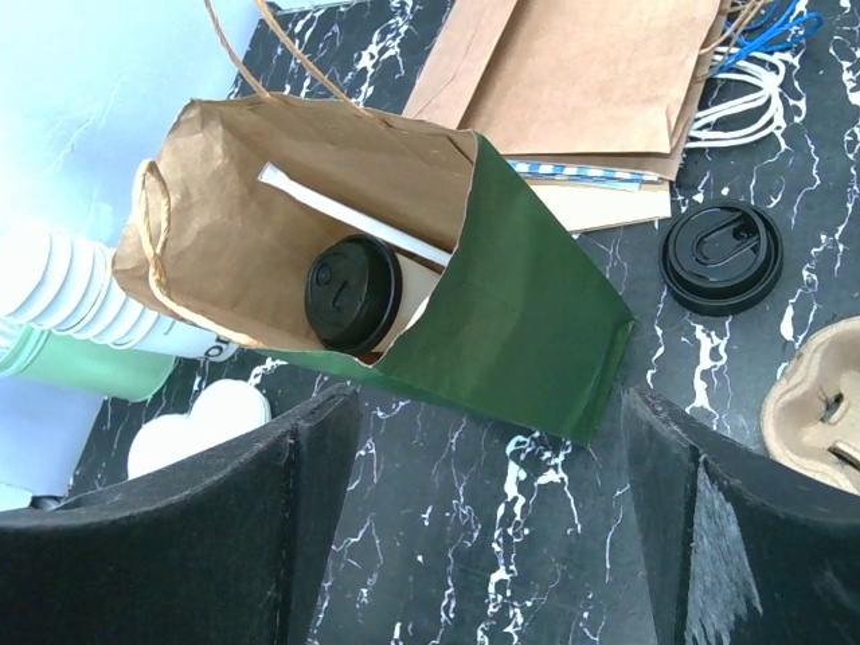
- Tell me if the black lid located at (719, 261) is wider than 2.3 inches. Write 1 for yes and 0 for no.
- 1
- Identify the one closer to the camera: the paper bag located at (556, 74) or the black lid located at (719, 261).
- the black lid
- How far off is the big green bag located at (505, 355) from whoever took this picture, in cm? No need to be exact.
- about 31 centimeters
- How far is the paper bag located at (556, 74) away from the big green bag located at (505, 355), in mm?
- about 334 millimeters
